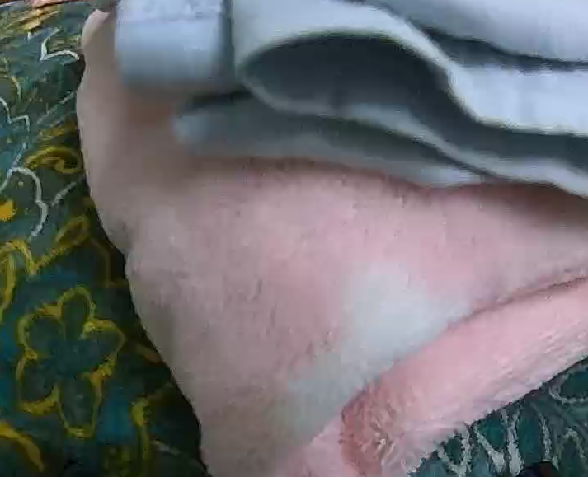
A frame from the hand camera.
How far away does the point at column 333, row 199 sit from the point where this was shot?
approx. 3.0in
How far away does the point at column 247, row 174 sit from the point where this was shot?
approx. 3.2in
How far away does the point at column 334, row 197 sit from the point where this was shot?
approx. 3.1in
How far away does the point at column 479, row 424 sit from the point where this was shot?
approx. 4.5in
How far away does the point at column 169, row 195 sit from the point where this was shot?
approx. 3.5in
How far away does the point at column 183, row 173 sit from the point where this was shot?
approx. 3.5in
